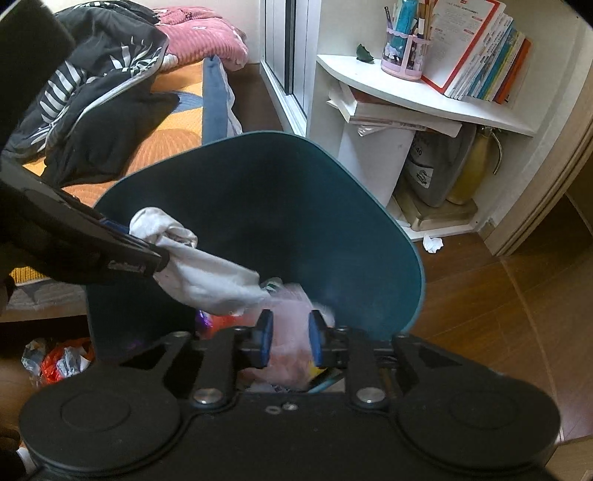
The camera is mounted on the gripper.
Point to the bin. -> (x=259, y=207)
